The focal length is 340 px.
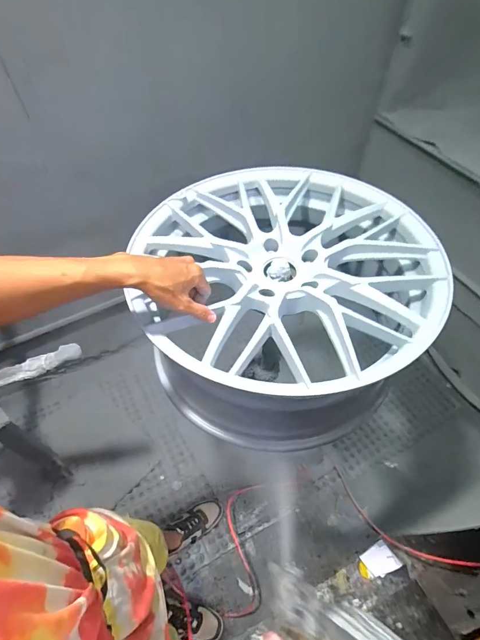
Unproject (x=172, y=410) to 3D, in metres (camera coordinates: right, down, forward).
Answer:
(-0.305, 0.412, 1.452)

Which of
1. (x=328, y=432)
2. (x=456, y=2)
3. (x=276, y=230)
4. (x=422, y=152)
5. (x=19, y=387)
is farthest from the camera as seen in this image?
(x=19, y=387)

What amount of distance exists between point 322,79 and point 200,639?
5.976ft

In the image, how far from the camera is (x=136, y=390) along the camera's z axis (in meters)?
1.552

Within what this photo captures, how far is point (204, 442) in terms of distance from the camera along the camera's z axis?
1.407 m

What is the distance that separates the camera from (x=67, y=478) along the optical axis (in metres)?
1.264

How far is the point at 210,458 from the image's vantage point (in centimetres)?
136.6

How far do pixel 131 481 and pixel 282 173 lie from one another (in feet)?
4.007

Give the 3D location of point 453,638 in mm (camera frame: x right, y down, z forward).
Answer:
(669, 1006, 977)

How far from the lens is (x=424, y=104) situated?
4.272 feet

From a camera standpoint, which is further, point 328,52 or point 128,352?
point 128,352

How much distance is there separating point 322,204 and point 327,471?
1.029 meters

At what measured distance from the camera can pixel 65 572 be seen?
312mm

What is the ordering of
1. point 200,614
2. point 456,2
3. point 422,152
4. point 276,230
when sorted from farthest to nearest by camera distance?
point 422,152 → point 456,2 → point 200,614 → point 276,230

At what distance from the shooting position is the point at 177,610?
0.990 meters

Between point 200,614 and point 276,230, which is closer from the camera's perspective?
point 276,230

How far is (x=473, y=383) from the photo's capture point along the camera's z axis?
4.432 feet

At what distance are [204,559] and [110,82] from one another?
4.679 ft

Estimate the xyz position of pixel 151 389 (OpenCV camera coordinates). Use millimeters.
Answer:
(-414, 334, 1532)

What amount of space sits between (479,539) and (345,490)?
1.517 feet

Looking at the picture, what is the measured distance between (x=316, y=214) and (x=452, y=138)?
0.843 m

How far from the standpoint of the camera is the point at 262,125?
48.69 inches

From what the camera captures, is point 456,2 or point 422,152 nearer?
point 456,2
